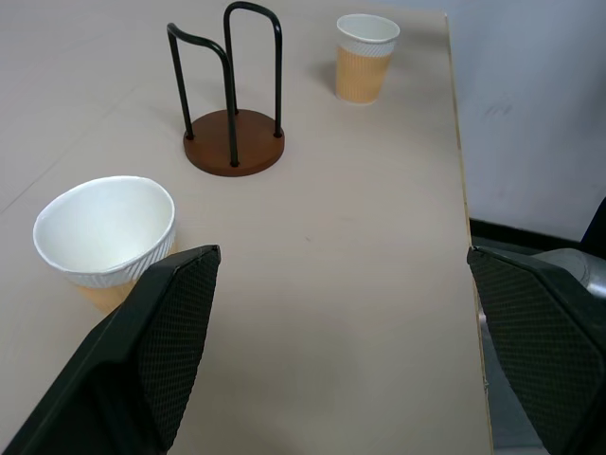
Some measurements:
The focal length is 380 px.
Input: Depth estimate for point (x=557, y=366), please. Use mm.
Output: approximately 68 millimeters
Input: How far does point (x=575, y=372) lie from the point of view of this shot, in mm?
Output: approximately 64 millimeters
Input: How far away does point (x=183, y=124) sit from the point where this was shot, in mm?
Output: approximately 411 millimeters
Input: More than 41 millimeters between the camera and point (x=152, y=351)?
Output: yes
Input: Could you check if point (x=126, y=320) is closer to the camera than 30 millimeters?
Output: no
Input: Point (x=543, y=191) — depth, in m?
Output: approximately 0.937 meters
